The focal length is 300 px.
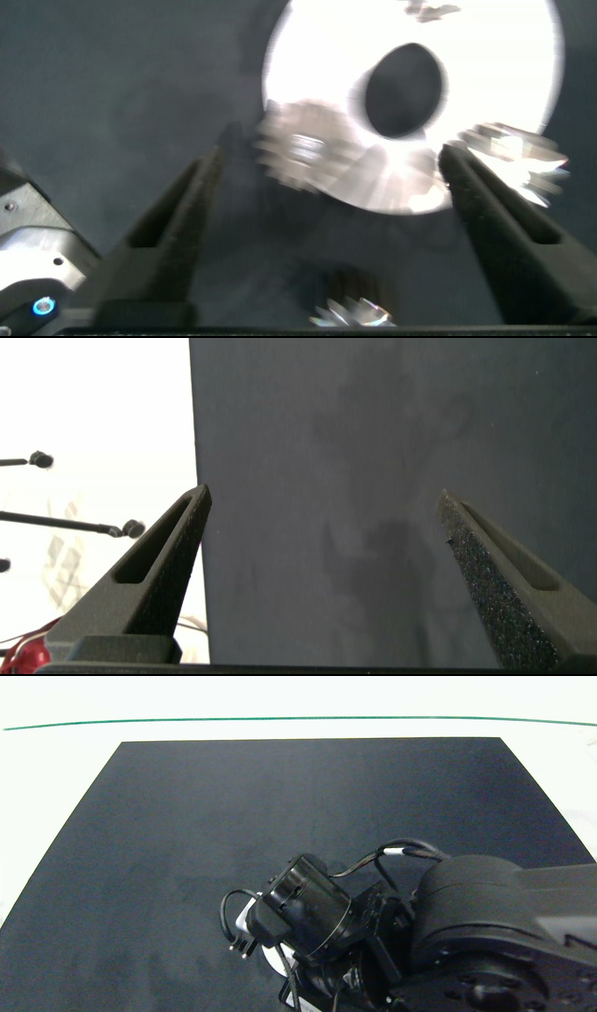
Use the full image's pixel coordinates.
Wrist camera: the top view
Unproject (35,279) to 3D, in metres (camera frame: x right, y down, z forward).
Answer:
(-0.233, 0.097, 0.263)

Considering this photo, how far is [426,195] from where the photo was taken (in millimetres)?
173

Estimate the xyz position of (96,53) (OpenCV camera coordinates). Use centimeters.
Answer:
(-10.8, -6.0, 15.7)

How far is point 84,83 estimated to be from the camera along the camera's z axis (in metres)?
0.163

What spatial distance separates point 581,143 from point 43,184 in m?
0.313

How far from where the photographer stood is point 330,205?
18.3 cm

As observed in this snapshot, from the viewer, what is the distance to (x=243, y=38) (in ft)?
0.491

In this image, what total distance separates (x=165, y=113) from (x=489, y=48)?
0.167m

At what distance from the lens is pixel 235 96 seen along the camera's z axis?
161 millimetres

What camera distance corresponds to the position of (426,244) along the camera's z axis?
19.0cm

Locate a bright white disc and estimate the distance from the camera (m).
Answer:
(485, 84), 0.146 m

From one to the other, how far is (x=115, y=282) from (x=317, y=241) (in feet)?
0.447

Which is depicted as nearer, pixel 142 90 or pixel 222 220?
pixel 142 90

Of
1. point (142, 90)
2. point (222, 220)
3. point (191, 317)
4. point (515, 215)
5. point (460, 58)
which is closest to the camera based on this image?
point (191, 317)

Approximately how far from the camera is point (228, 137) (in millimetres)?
170

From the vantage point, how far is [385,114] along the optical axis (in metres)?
0.158

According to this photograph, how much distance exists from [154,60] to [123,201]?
0.298ft

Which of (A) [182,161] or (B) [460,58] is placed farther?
(A) [182,161]
